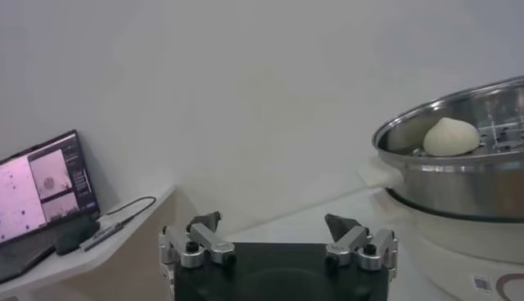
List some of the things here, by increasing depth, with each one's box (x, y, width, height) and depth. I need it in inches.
- metal steamer pot: [373, 76, 151, 146]; 10.1 in
- white electric cooker: [372, 190, 152, 111]; 12.3 in
- white steamed bun: [423, 118, 57, 38]; 16.6 in
- black computer mouse: [55, 221, 45, 34]; 20.9 in
- laptop: [0, 130, 100, 152]; 29.9 in

